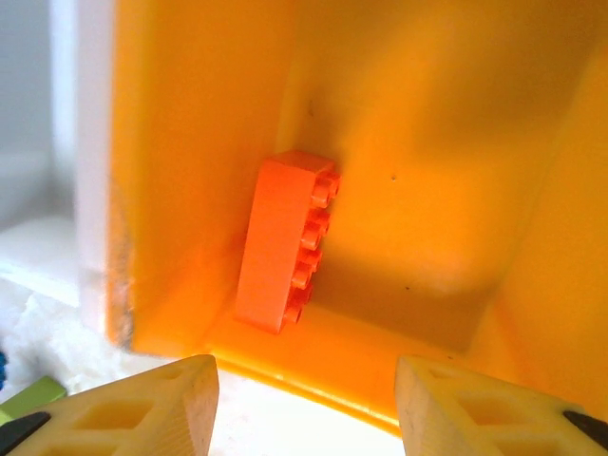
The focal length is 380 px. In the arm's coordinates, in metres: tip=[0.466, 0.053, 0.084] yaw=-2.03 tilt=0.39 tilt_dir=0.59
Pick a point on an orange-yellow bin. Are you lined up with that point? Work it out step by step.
Orange-yellow bin: at (459, 113)
Spot straight below the gripper: (361, 275)
Error right in the picture ≈ 0.032 m
Error up in the picture ≈ 0.065 m
Picture right, in the arm's axes = (cos(yaw), sin(yaw)) = (cos(-2.03), sin(-2.03)) = (-0.443, -0.896)
Picture up, in the arm's axes = (-sin(yaw), cos(yaw)) = (0.896, -0.443)
Move = error right × picture right + error up × picture up = 0.032 × (-0.443, -0.896) + 0.065 × (0.896, -0.443) = (0.044, -0.057) m
New position = tip + move = (0.466, 0.053) + (0.044, -0.057) = (0.510, -0.004) m
Distance to move = √(0.044² + (-0.057)²) = 0.072 m
Lined up (within 0.02 m)? 0.072 ≥ 0.02, so no
